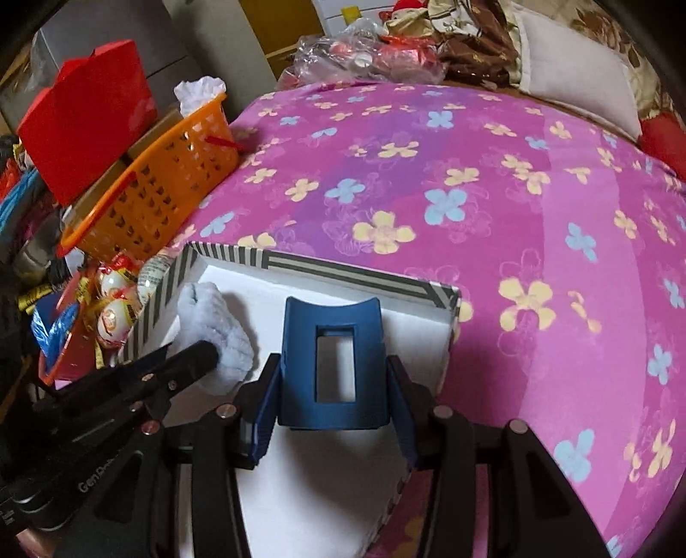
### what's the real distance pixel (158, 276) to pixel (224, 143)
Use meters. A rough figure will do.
0.22 meters.

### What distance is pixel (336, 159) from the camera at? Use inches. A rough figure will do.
11 inches.

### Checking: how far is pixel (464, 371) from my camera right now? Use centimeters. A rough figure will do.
13 centimeters.

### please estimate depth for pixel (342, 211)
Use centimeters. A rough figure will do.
23 centimeters.

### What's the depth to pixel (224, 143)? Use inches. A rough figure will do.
12 inches.

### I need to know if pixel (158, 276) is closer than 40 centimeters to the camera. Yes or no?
Yes.

